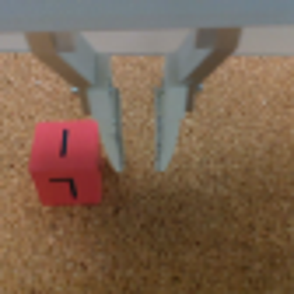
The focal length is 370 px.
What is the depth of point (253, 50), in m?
0.305
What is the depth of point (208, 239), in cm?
20.4
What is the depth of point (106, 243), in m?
0.201
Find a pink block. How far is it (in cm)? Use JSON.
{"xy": [64, 162], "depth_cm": 19.3}
